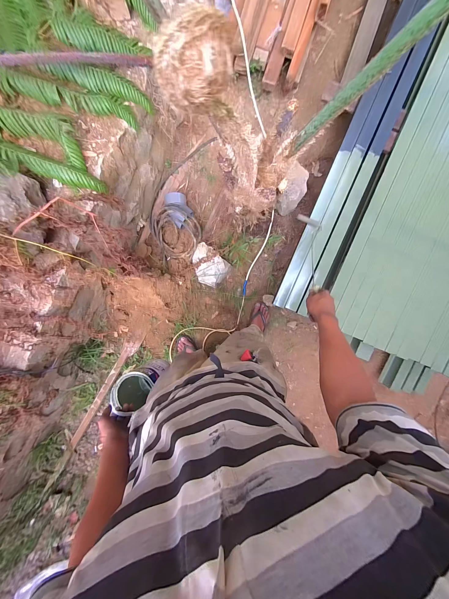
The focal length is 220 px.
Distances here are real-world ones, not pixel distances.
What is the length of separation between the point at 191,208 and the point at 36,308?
87.9 centimetres

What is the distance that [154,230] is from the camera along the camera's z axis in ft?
4.215

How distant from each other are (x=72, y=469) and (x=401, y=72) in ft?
8.933

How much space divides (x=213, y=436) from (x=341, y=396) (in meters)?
0.259

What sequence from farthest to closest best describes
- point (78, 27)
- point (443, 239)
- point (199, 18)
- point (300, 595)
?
point (443, 239), point (78, 27), point (199, 18), point (300, 595)

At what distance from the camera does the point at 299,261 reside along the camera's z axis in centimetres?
103.1

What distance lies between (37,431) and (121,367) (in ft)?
1.691

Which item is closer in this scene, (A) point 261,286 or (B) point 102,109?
(B) point 102,109

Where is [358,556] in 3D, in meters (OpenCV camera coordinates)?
(0.091, 0.174, 0.149)

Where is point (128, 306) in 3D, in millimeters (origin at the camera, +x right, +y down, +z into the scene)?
(-541, 37, 1239)

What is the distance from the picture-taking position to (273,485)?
0.659ft

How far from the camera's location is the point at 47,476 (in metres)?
1.285

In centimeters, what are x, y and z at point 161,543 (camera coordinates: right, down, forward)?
(-5.2, 20.1, 18.0)

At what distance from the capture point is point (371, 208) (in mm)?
1012

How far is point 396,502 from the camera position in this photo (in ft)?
0.593

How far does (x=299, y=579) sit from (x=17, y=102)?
4.447 feet

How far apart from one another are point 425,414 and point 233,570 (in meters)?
1.873

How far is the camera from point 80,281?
28.01 inches

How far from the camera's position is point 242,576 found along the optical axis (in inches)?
5.60

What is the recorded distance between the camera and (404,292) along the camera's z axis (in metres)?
1.042

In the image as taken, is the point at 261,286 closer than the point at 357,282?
No

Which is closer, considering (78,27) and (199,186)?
(78,27)

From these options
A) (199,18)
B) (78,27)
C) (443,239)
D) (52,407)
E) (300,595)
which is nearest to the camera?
(300,595)
